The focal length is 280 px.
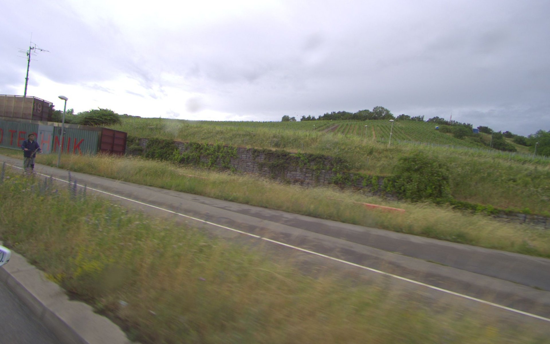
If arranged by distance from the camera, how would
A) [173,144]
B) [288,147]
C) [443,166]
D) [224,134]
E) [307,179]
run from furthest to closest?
[224,134], [173,144], [288,147], [307,179], [443,166]

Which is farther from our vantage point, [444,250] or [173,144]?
[173,144]

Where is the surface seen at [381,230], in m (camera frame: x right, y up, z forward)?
(3.97, -1.86, 10.66)

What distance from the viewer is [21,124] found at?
92.6 feet

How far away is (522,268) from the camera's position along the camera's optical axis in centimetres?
776

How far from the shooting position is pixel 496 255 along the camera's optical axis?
907 centimetres

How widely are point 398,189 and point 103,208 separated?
15872mm

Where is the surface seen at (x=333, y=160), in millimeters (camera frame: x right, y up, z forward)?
(4100, 1359, 20439)

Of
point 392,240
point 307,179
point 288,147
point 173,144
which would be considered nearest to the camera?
point 392,240

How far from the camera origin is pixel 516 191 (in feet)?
55.7

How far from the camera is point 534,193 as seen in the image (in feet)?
54.4

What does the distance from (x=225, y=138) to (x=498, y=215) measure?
2169cm

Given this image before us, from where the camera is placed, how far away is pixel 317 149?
2335 centimetres

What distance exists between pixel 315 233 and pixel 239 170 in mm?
15271

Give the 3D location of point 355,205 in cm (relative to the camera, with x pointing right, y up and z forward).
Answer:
(392, -125, 1407)

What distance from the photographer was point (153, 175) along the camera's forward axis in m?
15.9

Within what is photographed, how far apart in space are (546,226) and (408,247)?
36.0ft

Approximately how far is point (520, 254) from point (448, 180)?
7488 millimetres

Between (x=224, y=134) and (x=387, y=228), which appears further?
(x=224, y=134)

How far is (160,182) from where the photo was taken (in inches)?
565

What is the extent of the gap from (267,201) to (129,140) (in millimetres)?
22617

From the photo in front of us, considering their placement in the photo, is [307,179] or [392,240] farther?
[307,179]

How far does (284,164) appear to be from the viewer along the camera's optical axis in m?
21.8
